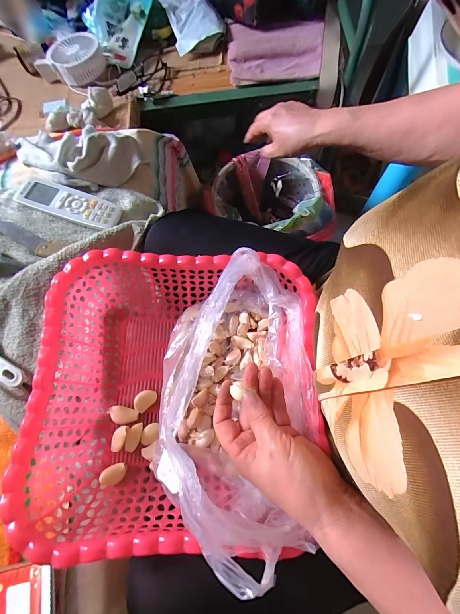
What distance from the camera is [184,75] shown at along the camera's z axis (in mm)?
697

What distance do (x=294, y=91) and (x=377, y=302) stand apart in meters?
0.638

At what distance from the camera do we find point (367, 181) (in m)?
0.957

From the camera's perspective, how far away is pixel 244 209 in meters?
0.817

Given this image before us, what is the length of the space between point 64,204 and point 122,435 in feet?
1.186

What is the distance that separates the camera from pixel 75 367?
335 millimetres

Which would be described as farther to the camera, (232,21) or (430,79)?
(232,21)

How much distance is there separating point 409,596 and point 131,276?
1.288 ft

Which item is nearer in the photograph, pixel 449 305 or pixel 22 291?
pixel 449 305

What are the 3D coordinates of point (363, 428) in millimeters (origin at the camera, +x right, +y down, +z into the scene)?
(99, 90, 211)

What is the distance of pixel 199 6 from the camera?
0.714 m

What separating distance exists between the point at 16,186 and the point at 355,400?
59.9 centimetres

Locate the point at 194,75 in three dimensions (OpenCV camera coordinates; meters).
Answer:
(-0.087, -0.563, 0.692)

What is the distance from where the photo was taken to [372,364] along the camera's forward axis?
0.201 m

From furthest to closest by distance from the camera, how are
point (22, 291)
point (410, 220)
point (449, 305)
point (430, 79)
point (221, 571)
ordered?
point (430, 79)
point (22, 291)
point (221, 571)
point (410, 220)
point (449, 305)

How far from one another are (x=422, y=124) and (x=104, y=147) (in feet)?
1.550

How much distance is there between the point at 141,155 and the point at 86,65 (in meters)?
0.375

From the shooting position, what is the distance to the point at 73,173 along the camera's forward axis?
0.464 meters

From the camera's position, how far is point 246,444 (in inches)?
10.69

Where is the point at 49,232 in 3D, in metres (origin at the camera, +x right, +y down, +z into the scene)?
(-0.285, -0.117, 0.449)

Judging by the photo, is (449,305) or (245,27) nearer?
(449,305)

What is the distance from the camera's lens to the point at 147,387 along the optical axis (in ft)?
1.246

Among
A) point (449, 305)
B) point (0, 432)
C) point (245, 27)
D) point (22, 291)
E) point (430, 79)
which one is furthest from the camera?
point (245, 27)
